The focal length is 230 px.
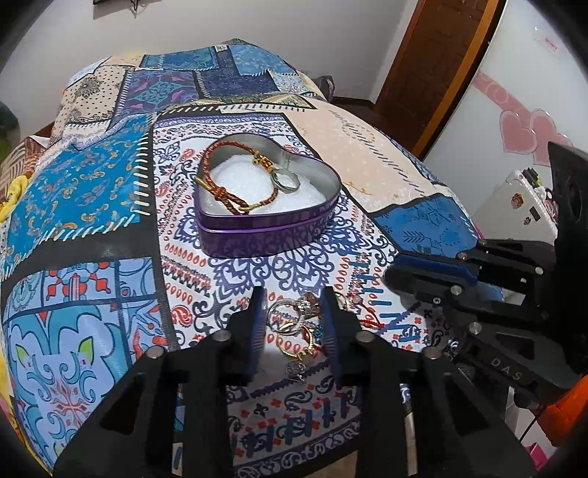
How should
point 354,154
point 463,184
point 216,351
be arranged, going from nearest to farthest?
point 216,351, point 354,154, point 463,184

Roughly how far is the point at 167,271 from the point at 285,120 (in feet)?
0.758

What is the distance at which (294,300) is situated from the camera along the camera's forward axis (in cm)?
12.6

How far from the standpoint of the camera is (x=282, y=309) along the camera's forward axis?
123 millimetres

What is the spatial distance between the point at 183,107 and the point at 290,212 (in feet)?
0.788

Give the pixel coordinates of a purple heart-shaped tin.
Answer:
[268, 228]

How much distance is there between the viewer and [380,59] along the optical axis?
148.1 centimetres

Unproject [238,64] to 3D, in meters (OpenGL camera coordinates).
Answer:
(-0.170, 0.520, -0.522)

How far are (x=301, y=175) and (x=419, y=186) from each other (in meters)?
0.166

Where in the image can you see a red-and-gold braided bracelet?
[228,177]

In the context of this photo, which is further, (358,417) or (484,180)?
(484,180)

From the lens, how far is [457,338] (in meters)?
0.078

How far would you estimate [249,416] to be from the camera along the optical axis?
0.274 feet

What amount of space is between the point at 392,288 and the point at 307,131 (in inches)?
8.52

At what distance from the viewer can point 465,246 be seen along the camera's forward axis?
0.170 metres

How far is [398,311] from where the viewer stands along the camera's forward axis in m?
0.126

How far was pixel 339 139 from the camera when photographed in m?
0.273

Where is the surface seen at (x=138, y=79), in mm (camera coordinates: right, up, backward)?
(-389, 390, -355)

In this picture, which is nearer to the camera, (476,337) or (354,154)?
(476,337)
